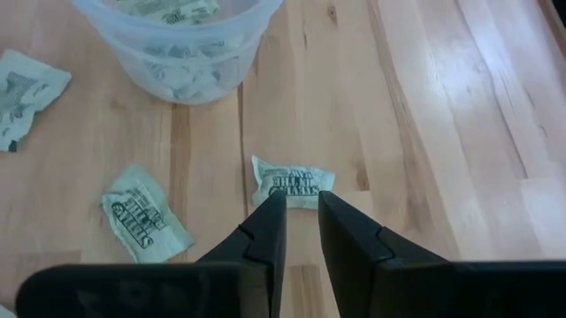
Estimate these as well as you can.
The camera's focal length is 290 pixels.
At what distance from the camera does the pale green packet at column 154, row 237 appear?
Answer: About 157 millimetres
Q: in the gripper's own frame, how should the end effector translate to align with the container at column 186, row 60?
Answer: Left 53 millimetres and up 51 millimetres
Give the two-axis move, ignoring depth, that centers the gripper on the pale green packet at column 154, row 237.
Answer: Left 80 millimetres and down 40 millimetres
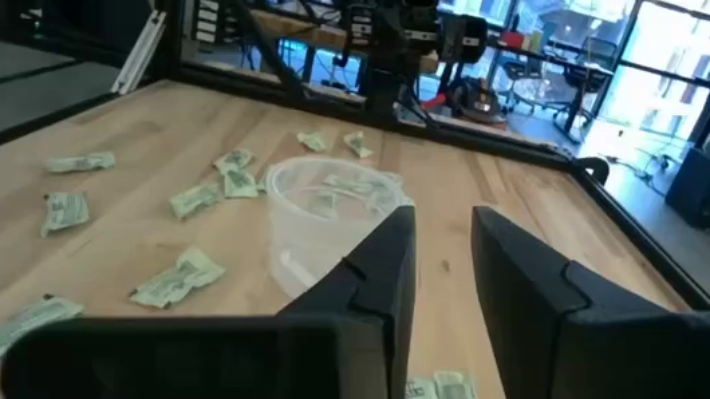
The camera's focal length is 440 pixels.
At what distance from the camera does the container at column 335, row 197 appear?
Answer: About 379 millimetres
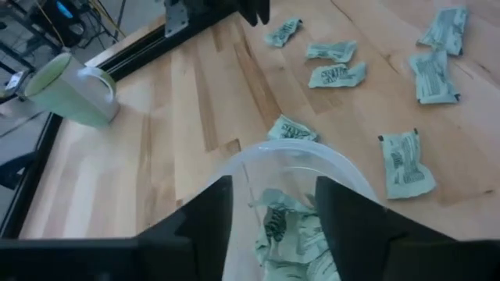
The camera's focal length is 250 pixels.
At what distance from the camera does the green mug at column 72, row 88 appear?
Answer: About 360 millimetres
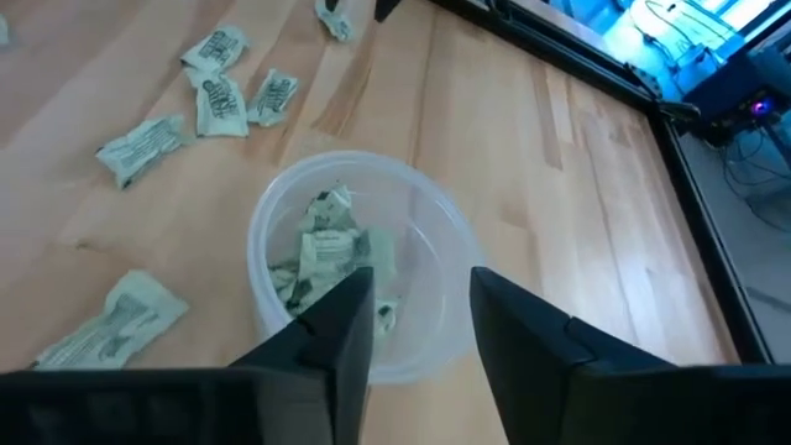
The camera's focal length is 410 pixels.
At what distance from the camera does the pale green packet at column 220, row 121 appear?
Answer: About 271 millimetres
